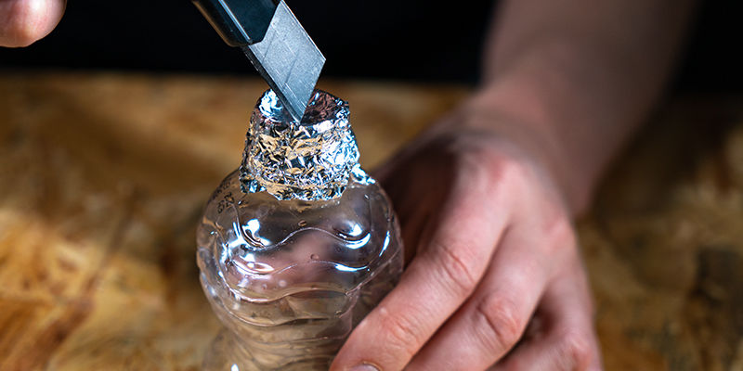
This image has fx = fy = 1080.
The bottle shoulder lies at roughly 13.3 in from the camera.
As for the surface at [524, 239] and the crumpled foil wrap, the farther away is the surface at [524, 239].
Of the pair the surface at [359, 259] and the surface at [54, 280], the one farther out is the surface at [54, 280].
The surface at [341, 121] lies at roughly 12.7 in from the camera.
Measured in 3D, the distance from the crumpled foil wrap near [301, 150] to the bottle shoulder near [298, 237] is 1.3 in.
